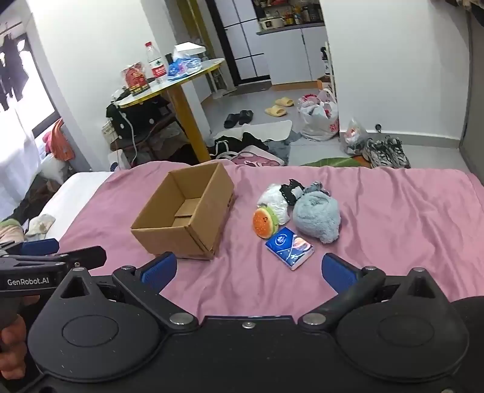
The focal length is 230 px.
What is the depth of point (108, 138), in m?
1.398
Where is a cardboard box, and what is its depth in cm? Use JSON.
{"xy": [190, 201], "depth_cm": 56.7}
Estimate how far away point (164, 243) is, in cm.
39.5
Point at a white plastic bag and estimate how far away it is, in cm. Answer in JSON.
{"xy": [321, 120], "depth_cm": 128.7}
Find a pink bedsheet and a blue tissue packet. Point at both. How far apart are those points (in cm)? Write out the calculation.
Pink bedsheet: at (404, 219), depth ≈ 34.2 cm
Blue tissue packet: at (291, 248), depth ≈ 36.5 cm
Difference across the image ≈ 22.0 cm
Depth difference = 36.5 − 34.2 = 2.3 cm
Distance = √(difference across the image² + depth difference²) = √(22.0² + 2.3²) = 22.1 cm
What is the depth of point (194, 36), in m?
2.463
